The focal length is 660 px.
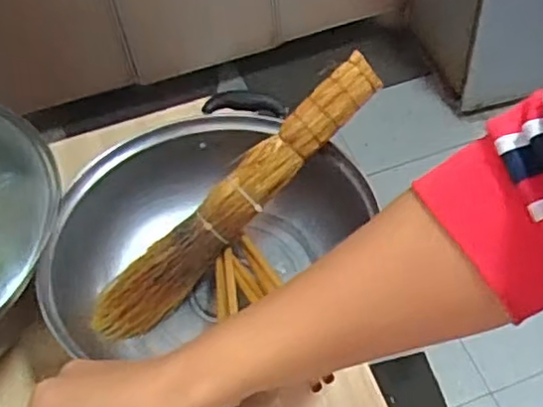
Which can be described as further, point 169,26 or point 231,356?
point 169,26

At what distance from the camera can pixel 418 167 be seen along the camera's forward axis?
154.1 centimetres

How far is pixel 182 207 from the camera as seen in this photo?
0.63 metres

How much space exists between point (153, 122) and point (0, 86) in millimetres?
1034

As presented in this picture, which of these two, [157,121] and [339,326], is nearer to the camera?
[339,326]

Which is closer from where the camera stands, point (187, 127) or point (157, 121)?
point (187, 127)

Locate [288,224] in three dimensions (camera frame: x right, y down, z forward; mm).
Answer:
(16, 20, 619)

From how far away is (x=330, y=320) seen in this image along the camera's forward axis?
0.975 feet

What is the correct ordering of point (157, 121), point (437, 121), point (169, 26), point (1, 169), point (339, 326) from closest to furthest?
point (339, 326) < point (1, 169) < point (157, 121) < point (437, 121) < point (169, 26)

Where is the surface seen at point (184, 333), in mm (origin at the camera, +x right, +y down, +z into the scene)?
(-73, 109, 555)

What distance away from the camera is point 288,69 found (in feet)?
5.66

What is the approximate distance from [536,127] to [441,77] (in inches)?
59.72

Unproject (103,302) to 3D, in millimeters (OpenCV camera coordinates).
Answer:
(-139, 82, 551)

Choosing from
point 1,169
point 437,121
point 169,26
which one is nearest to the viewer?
point 1,169

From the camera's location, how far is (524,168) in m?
0.28

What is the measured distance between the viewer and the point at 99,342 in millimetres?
547

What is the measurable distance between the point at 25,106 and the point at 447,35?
41.86 inches

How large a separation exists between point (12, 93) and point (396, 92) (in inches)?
36.54

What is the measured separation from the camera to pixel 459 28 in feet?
5.38

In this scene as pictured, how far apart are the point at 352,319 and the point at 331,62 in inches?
59.31

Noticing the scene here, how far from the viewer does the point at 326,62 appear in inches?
68.00

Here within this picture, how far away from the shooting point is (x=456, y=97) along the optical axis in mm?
1668

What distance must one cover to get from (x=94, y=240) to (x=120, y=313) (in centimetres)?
10.6
